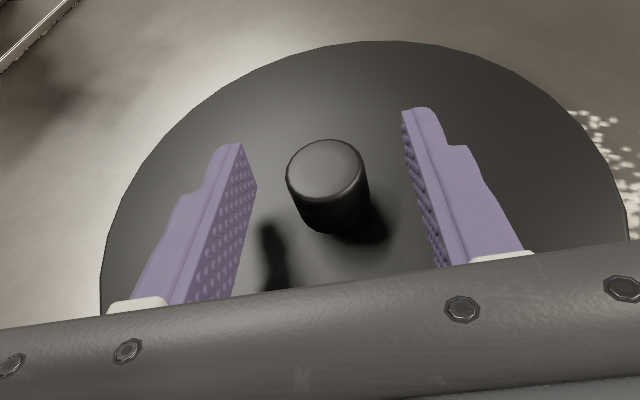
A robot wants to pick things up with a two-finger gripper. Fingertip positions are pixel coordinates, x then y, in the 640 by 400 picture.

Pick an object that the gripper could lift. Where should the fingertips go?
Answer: [[269, 216], [398, 174]]

